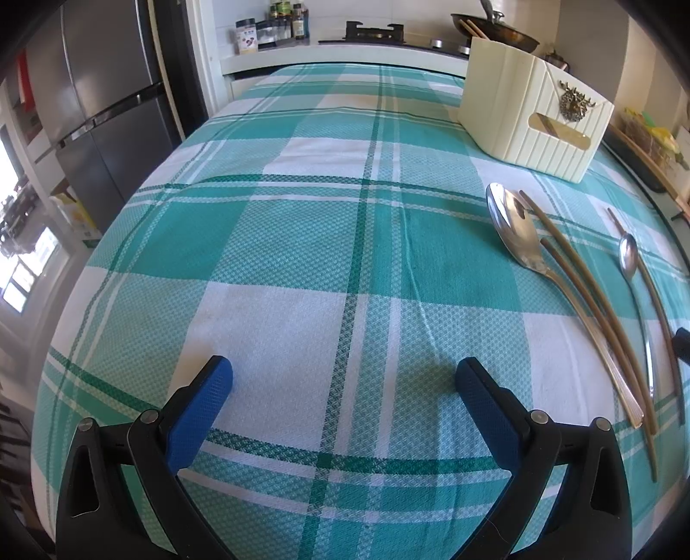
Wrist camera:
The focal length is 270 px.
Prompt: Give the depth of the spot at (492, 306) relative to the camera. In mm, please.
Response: 126

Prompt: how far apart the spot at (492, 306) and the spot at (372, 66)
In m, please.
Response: 0.61

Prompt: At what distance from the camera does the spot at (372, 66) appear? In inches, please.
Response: 18

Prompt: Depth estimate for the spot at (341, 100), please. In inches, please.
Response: 12

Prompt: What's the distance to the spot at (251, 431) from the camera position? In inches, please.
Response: 4

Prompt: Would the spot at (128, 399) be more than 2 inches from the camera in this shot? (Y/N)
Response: Y

